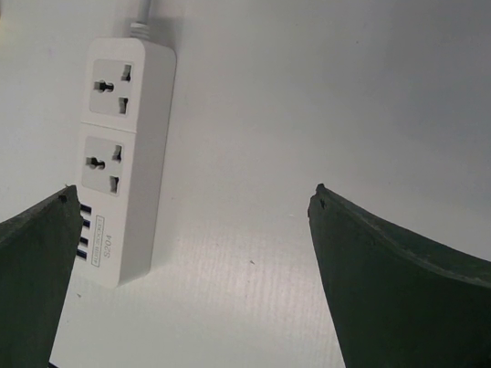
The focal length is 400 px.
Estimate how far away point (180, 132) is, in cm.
25.6
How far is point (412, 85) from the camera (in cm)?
18.8
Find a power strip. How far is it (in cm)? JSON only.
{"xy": [130, 73], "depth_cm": 24.5}
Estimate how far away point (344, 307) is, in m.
0.114
